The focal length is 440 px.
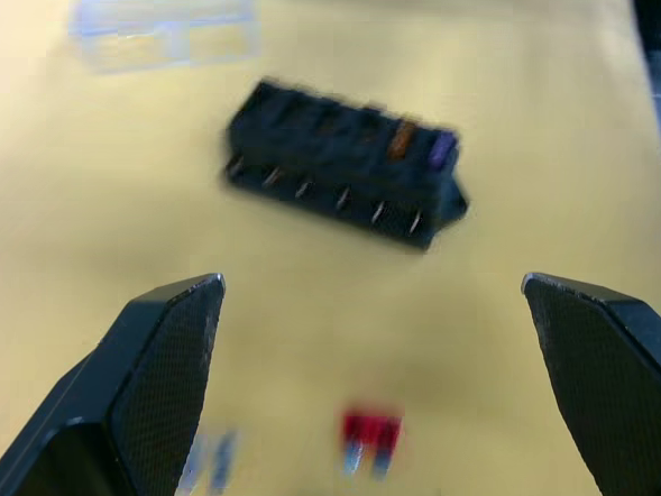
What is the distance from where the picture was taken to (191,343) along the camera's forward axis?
0.08 metres

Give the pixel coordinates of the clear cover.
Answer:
(163,27)

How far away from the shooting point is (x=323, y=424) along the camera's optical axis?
0.462 ft

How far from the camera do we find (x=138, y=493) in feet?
0.20

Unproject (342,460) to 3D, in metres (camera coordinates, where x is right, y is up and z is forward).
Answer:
(0.004, -0.066, 0.135)

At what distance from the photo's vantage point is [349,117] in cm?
17.6

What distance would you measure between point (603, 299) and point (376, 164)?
0.10 metres

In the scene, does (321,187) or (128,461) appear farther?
(321,187)

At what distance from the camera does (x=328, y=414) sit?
0.14 m

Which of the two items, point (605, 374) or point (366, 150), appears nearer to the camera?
point (605, 374)

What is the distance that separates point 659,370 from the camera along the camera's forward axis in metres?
0.06

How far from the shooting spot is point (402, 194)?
163 mm

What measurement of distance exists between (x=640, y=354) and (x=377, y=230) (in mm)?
117

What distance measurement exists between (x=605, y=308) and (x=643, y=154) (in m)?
0.18

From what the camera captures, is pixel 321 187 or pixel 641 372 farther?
pixel 321 187

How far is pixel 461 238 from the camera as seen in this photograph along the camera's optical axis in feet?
0.59

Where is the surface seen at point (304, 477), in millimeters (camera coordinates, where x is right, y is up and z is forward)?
(-8, -70, 133)

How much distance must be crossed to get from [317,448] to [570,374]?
0.275ft
